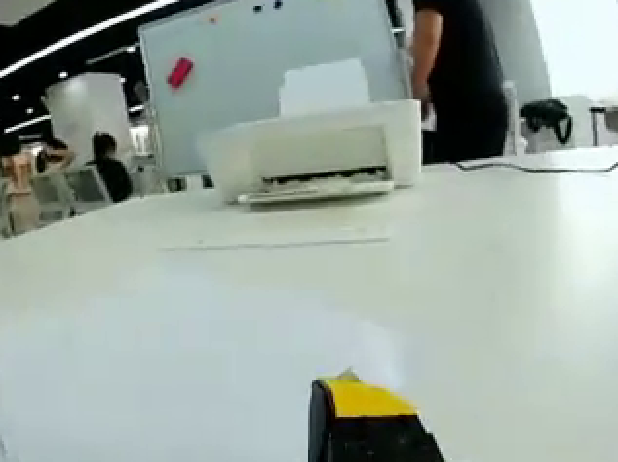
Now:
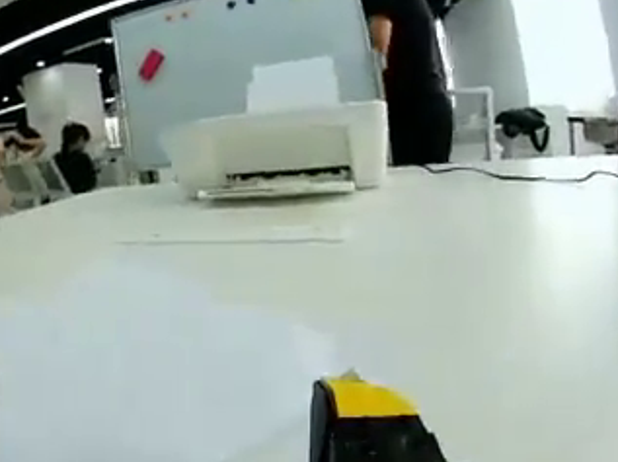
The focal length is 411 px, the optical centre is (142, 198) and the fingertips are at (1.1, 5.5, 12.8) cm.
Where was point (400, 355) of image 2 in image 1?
[434, 352]
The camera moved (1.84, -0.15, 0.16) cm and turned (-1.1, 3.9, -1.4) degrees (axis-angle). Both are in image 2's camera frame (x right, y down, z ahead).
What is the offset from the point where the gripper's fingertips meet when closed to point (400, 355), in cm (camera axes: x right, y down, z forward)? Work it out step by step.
Match in image 1: (434, 352)
Lens distortion: too large to triangulate
Depth by eye ≈ 16.7 cm
Right of the camera ≈ 13.1 cm
Down from the camera ≈ 8.0 cm
From the fingertips = (right, down, depth) − fingertips = (13.1, 8.0, 16.7) − (1.1, 5.5, 12.8) = (12.0, 2.5, 3.9) cm
Would closing now pinch that exact spot? no
